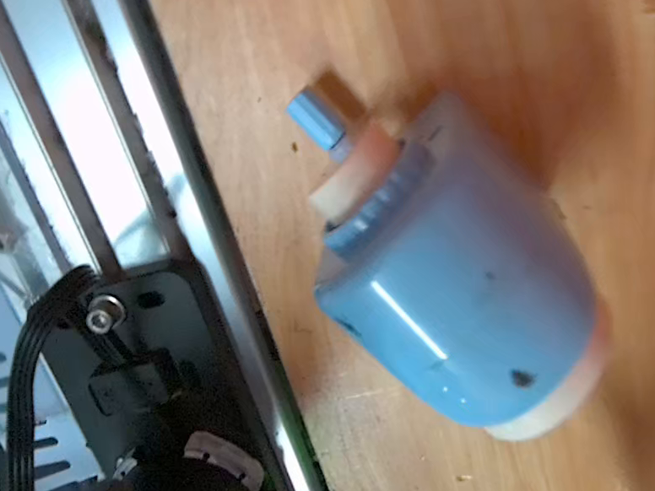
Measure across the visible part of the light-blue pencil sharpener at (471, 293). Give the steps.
True size: about 12.3 cm
Edges: (295, 98), (575, 409)
Size in pixels = sqrt((575 - 295)^2 + (409 - 98)^2) = 418 px
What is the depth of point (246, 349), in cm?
23.1
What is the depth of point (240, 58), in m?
0.197
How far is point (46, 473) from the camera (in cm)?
22.7
